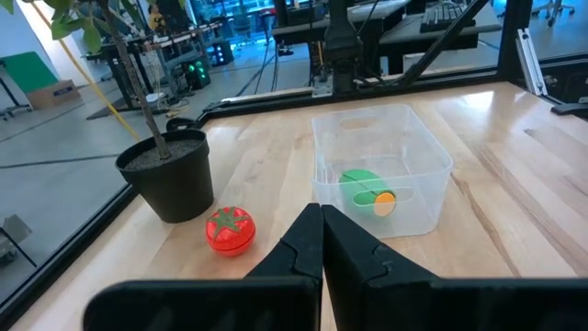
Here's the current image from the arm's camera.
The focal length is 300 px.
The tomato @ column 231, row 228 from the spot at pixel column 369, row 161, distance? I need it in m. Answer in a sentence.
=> The Euclidean distance from the tomato @ column 231, row 228 to the spot at pixel column 369, row 161 measures 0.25 m.
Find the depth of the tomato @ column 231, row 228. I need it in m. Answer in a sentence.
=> The range from the camera to the tomato @ column 231, row 228 is 0.32 m.
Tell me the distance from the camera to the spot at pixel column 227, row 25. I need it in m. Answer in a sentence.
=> The range from the camera to the spot at pixel column 227, row 25 is 4.76 m.
